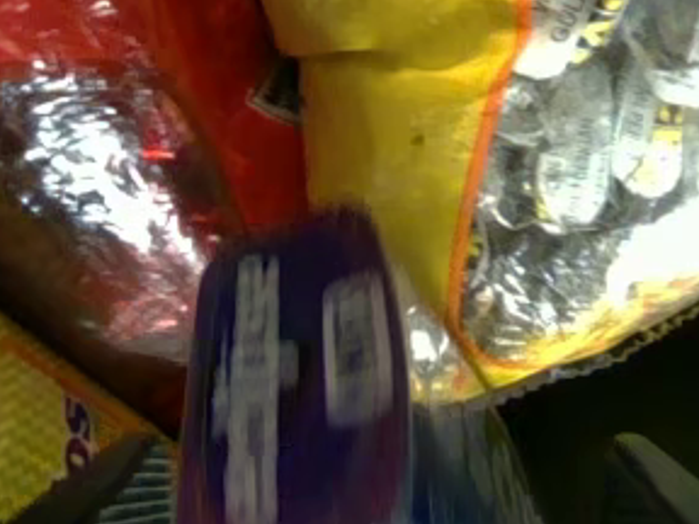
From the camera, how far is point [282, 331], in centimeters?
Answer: 7.2 centimeters.
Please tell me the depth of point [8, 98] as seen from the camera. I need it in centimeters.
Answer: 7.6 centimeters.
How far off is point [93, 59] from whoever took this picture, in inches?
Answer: 3.0 inches.
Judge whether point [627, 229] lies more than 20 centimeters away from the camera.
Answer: No.
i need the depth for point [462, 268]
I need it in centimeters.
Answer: 9.3 centimeters.
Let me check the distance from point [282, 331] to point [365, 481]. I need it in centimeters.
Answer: 1.5 centimeters.
